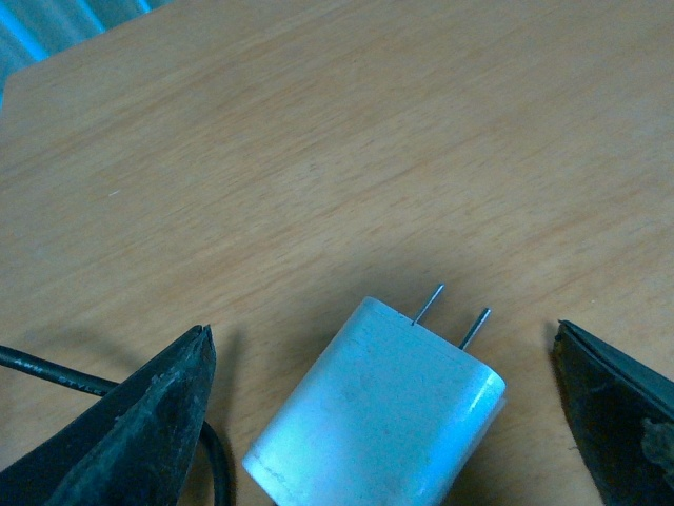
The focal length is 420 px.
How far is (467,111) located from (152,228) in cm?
13.4

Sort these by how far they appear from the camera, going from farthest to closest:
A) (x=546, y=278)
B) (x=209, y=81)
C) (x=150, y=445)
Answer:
1. (x=209, y=81)
2. (x=546, y=278)
3. (x=150, y=445)

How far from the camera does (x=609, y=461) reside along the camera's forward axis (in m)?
0.080

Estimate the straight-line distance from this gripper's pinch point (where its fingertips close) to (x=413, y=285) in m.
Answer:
0.032

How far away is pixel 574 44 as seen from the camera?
0.174m

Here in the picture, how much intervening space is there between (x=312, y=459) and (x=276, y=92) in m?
0.173

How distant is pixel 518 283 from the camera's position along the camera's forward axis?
121mm

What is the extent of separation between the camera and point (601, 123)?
146mm

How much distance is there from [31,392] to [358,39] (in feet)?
0.682

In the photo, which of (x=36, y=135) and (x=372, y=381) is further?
(x=36, y=135)

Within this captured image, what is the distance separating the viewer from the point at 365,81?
0.632 ft

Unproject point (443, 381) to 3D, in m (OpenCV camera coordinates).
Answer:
(0.023, 0.026, 0.088)

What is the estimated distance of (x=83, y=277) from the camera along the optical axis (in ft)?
0.532

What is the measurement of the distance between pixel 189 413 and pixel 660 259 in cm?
12.9

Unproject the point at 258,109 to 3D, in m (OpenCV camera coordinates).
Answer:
(-0.037, -0.072, 0.200)

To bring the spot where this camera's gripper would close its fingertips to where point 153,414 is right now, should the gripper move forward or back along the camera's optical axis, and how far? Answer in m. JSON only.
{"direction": "back", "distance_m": 0.028}

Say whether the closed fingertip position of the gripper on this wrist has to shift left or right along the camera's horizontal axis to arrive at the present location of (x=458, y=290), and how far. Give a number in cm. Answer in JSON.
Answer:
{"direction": "right", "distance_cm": 2.7}

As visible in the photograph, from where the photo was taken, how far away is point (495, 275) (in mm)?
124

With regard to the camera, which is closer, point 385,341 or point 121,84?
point 385,341

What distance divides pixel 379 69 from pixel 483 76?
0.157 feet

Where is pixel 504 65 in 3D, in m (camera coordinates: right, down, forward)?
(0.071, -0.082, 0.176)

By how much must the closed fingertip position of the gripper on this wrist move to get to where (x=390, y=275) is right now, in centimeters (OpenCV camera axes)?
(0.8, -1.6, 2.9)

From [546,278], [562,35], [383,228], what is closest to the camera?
[546,278]

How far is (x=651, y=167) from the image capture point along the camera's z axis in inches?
5.22

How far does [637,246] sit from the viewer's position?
0.120 meters

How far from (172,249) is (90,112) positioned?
5.41 inches
